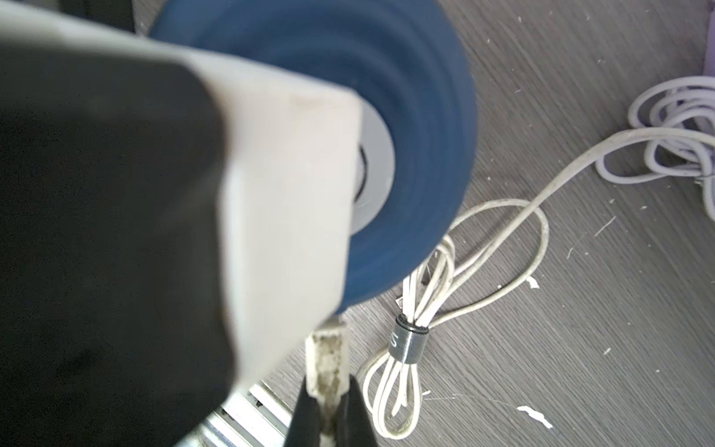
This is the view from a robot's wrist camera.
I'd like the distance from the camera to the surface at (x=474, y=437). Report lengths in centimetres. 25.2 centimeters
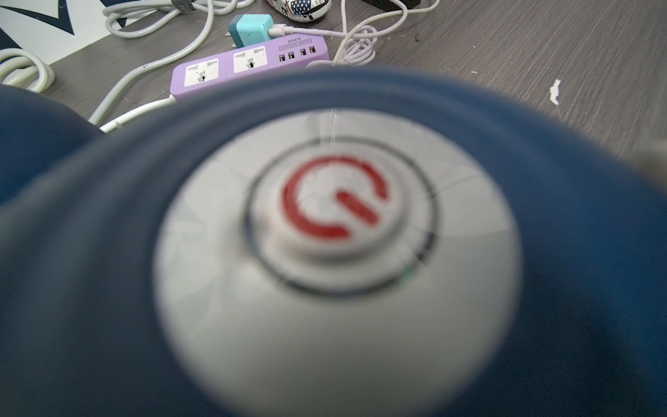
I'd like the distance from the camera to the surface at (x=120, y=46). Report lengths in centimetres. 33.1 centimeters
